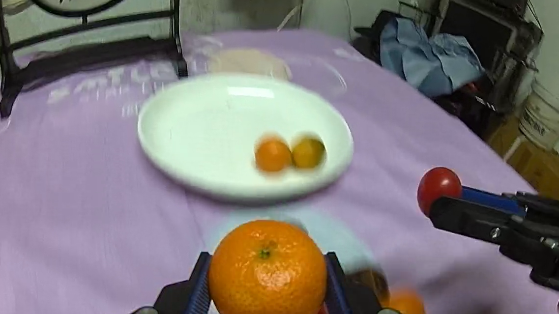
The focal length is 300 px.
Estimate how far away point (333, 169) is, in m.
0.302
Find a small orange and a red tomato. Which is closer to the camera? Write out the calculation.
Small orange: at (267, 270), depth: about 9.3 cm
Red tomato: at (439, 181), depth: about 14.2 cm
Depths: 9.3 < 14.2
Closer: small orange
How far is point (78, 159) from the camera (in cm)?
30.9
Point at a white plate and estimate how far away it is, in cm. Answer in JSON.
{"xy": [202, 128], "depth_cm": 37.8}
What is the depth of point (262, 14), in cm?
114.3
